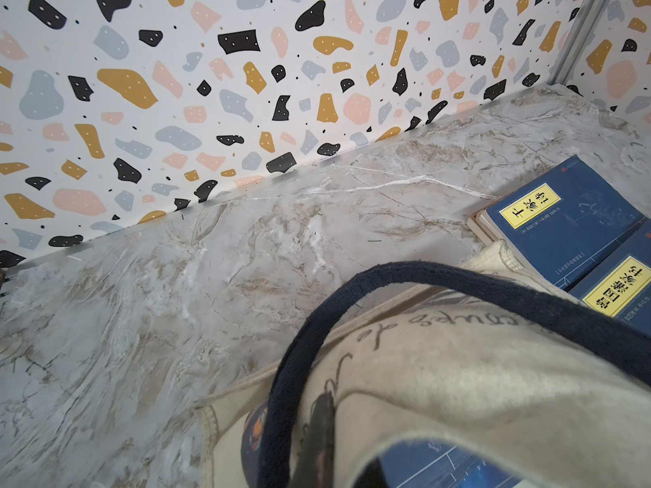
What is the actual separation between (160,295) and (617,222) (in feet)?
2.13

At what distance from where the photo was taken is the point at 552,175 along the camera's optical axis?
38.4 centimetres

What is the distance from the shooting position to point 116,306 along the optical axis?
0.41 meters

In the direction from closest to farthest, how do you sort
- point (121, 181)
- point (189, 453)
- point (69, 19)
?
point (189, 453), point (69, 19), point (121, 181)

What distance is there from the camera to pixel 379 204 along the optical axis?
462mm

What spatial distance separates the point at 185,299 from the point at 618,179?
711mm

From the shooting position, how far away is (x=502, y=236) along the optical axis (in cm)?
35.2

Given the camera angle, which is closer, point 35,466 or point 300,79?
point 35,466

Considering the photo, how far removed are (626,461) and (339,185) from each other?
0.46 meters

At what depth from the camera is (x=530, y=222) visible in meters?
0.35

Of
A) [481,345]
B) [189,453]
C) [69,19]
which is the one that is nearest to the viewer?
[481,345]

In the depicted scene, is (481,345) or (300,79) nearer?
(481,345)

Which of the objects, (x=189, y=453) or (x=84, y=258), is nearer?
(x=189, y=453)

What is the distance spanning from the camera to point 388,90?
0.51m

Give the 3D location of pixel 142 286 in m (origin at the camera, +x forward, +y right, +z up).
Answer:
(0.424, -0.270, -0.060)

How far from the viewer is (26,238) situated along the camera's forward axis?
47.1 centimetres

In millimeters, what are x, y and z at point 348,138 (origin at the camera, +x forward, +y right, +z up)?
(555, 47, 197)

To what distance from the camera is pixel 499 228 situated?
1.162 feet

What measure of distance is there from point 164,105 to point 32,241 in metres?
0.31

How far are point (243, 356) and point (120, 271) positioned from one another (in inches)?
10.02

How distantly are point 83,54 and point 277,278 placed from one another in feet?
1.11

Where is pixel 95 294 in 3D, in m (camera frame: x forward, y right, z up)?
(0.427, -0.339, -0.070)

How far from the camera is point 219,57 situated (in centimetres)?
39.7
